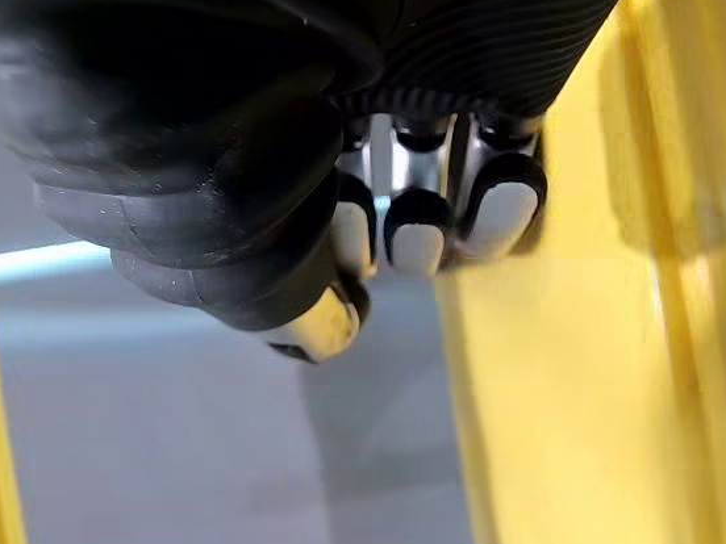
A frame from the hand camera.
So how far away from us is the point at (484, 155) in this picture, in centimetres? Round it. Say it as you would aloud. Eleven centimetres
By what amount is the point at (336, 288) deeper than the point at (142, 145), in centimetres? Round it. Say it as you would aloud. Six centimetres
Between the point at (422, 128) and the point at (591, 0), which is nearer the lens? The point at (591, 0)
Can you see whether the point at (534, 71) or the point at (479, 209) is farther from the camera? The point at (479, 209)
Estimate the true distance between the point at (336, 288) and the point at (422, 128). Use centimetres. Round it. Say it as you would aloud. Five centimetres
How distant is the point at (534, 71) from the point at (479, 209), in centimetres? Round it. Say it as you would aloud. Four centimetres
